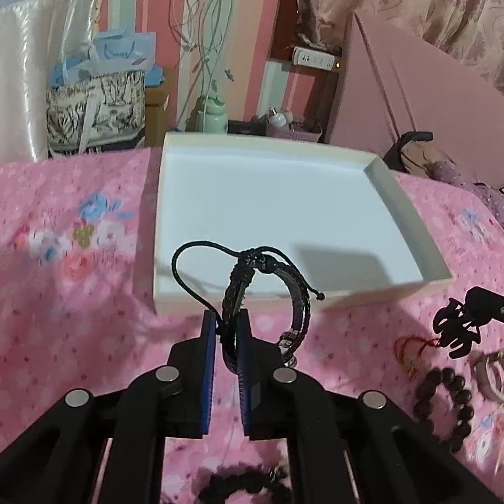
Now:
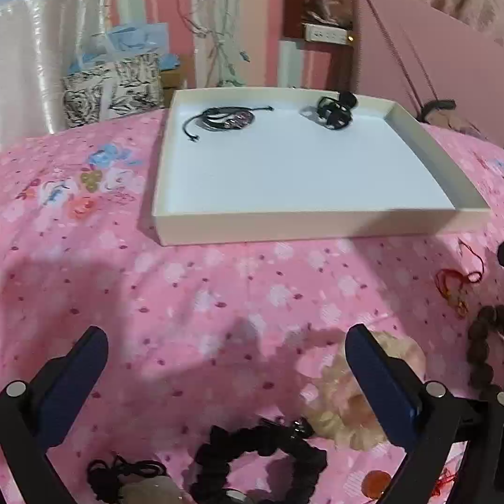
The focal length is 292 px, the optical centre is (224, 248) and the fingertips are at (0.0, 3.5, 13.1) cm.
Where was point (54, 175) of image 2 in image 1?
[44, 222]
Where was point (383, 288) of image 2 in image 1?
[347, 356]
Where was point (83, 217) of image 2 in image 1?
[78, 276]
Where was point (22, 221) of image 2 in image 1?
[16, 273]
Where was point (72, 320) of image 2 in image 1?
[81, 384]
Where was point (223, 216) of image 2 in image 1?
[216, 298]
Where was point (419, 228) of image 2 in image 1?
[385, 297]
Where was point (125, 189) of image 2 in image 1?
[118, 249]
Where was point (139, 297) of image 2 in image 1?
[141, 365]
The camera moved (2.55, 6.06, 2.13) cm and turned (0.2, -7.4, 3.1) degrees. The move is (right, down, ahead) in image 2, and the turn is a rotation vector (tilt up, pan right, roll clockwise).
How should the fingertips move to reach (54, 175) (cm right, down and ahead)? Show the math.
Match in image 1: (44, 222)
Lens distortion: too large to triangulate
Depth ≈ 26.9 cm
Right of the camera ≈ -18.3 cm
Down from the camera ≈ -7.8 cm
From the fingertips = (right, down, depth) - fingertips = (-18.3, -7.8, 26.9) - (0.0, 3.5, 13.1) = (-18.3, -11.3, 13.8) cm
Between the fingers? no
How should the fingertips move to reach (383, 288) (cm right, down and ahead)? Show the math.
Match in image 1: (347, 356)
Lens distortion: too large to triangulate
Depth ≈ 19.2 cm
Right of the camera ≈ 11.9 cm
Down from the camera ≈ 3.0 cm
From the fingertips = (right, down, depth) - fingertips = (11.9, 3.0, 19.2) - (0.0, 3.5, 13.1) = (11.9, -0.5, 6.1) cm
Between the fingers? no
